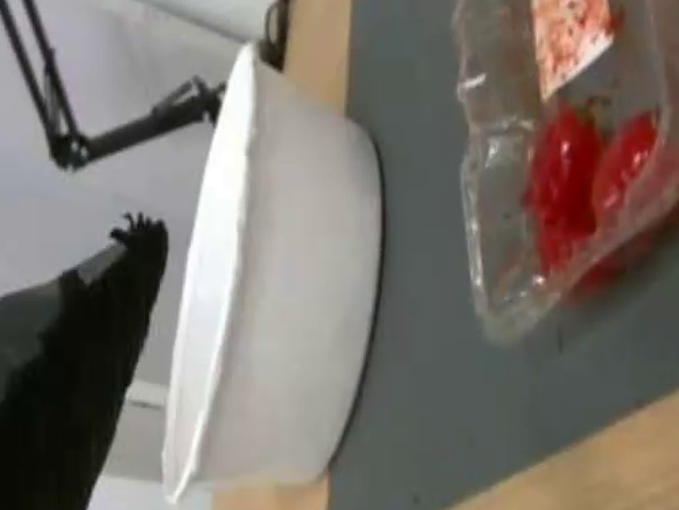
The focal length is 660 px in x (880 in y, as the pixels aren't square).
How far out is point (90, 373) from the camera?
103 millimetres

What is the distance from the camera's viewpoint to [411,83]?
415mm

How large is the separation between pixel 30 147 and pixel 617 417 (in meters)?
1.04

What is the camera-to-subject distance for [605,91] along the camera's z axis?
0.21 meters

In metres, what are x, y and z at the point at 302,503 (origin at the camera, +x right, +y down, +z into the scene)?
(-0.026, 0.134, 0.482)

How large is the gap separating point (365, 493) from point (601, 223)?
9.32 inches

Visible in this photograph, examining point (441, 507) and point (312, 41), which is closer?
point (441, 507)

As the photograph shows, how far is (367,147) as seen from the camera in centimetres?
42.2

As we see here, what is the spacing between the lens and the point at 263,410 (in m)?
0.37

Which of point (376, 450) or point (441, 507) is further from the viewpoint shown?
point (376, 450)

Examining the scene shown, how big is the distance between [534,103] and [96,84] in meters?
0.93

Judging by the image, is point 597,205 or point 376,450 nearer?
point 597,205

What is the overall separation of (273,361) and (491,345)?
124mm

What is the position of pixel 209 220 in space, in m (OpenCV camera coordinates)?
(-0.104, -0.021, 0.542)

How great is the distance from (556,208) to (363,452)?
8.50 inches

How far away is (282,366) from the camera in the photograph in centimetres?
36.2

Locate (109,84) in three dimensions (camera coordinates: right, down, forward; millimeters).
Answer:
(-353, -197, 1045)

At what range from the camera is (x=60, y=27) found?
97.9cm

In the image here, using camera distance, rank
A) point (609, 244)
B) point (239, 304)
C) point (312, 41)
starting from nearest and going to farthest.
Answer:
point (609, 244) → point (239, 304) → point (312, 41)

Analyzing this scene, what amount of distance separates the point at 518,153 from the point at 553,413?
73 mm

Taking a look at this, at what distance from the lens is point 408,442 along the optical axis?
1.138ft

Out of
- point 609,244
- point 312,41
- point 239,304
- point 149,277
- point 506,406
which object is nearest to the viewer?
point 149,277

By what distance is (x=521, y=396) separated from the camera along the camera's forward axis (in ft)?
0.86
